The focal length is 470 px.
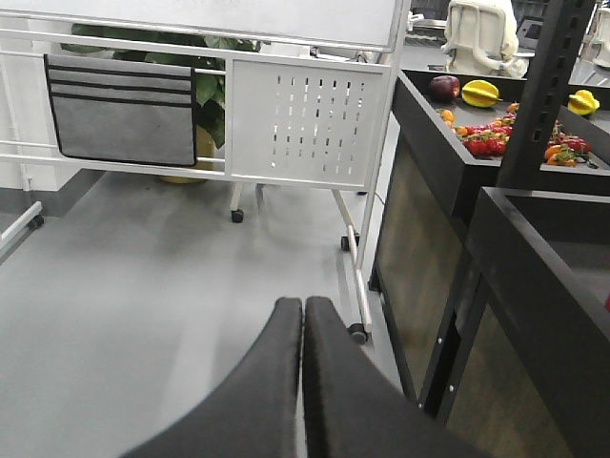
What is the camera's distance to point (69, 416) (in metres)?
1.15

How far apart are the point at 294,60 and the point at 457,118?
1.532 feet

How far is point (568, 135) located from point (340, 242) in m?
0.99

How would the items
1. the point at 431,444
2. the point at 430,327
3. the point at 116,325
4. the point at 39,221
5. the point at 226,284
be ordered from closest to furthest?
1. the point at 431,444
2. the point at 430,327
3. the point at 116,325
4. the point at 226,284
5. the point at 39,221

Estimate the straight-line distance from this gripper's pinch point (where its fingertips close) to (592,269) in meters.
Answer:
0.68

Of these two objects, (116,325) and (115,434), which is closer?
(115,434)

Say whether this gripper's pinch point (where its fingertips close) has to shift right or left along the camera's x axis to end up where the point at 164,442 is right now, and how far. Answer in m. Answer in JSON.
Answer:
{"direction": "left", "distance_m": 0.018}

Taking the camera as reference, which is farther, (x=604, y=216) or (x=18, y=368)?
(x=18, y=368)

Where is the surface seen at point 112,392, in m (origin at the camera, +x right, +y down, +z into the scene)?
(-0.490, 0.463, 1.221)

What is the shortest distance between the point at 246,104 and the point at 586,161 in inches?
34.46

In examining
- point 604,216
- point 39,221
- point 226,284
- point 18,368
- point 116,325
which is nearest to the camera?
point 604,216

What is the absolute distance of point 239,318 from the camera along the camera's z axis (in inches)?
59.29

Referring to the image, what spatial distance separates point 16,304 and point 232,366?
71.2 centimetres

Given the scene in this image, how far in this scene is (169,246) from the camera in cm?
182.5

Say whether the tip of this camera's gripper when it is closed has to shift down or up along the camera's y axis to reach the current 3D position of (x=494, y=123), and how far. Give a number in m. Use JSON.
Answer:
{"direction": "up", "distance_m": 0.255}

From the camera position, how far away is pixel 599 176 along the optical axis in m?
0.82

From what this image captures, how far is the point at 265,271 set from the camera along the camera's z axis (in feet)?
5.70

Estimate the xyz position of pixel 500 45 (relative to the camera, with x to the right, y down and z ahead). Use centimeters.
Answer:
(117.6, -100.0, 284.3)

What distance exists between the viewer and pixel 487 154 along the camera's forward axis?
104.2 centimetres

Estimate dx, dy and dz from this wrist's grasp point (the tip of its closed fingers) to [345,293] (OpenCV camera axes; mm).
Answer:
(146, 255, 1542)

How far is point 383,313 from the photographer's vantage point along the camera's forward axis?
1560 mm

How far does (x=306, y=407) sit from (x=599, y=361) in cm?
44.4

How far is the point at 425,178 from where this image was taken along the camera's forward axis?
42.54 inches

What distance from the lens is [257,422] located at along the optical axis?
0.07m

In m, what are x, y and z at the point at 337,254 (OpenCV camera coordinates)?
(0.136, 0.167, 1.890)

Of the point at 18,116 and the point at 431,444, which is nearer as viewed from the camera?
the point at 431,444

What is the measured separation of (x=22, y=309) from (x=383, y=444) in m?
1.66
